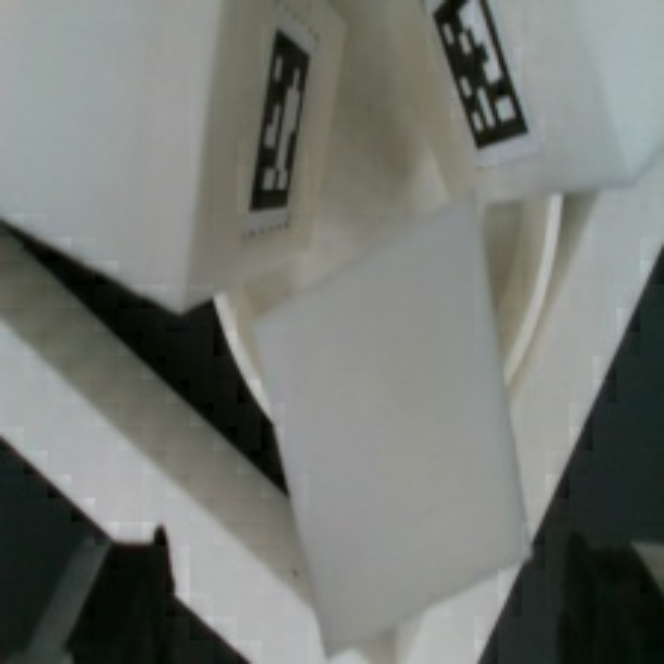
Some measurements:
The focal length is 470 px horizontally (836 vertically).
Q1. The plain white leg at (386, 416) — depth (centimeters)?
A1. That's 7.1 centimeters.

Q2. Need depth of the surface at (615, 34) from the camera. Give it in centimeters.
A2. The surface at (615, 34) sits about 6.4 centimeters away.

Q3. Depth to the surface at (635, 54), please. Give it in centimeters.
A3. That's 6.4 centimeters.

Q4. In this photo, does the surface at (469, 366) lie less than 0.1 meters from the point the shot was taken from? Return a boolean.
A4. true

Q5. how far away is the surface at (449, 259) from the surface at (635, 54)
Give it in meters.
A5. 0.029 meters

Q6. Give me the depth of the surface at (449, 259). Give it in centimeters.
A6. About 6.8 centimeters.

